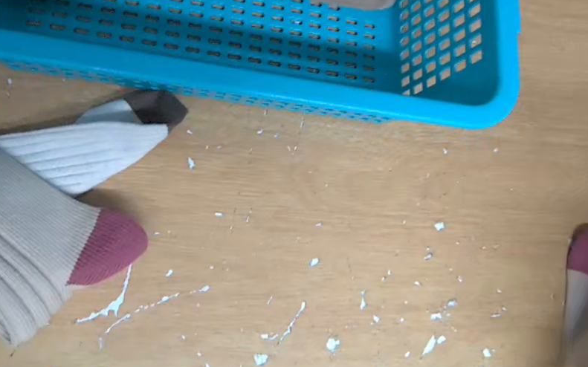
Operator: Work out whether the wooden floor near column 285, row 327 or the spot at pixel column 533, row 231 is the more distant one.
Robot: spot at pixel column 533, row 231
Operator: Work out whether the spot at pixel column 425, row 209 or the spot at pixel column 162, row 284 is the more distant one.
Robot: spot at pixel column 425, row 209
Operator: Work out whether the spot at pixel column 316, row 213 or the spot at pixel column 163, row 134 is the more distant one.
Robot: spot at pixel column 316, row 213
Operator: how far away is the spot at pixel column 61, row 364 from the camera in this shot
(in cm) Just the number.
Robot: 29.9
Operator: How far into the scene is the spot at pixel column 97, row 23, counting from the camera (cm)? Just the number.
Robot: 33.8
